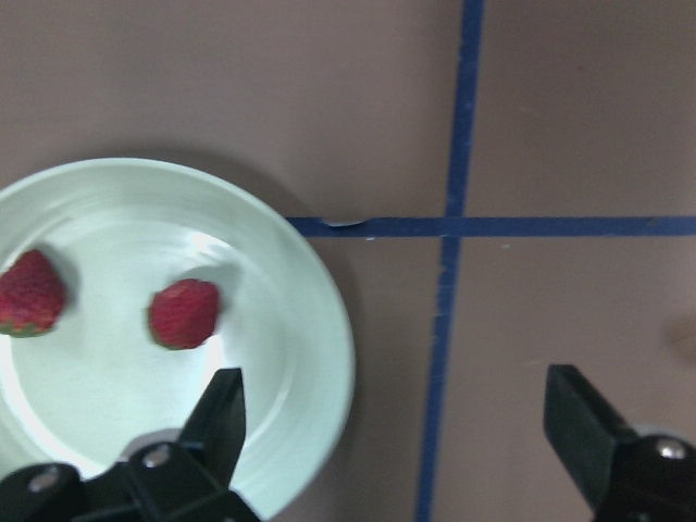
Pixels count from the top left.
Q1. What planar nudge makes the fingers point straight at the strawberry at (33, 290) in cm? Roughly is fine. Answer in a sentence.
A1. Aligning the claw with the strawberry at (33, 290) in the end effector's frame takes 15 centimeters left and 1 centimeter up.

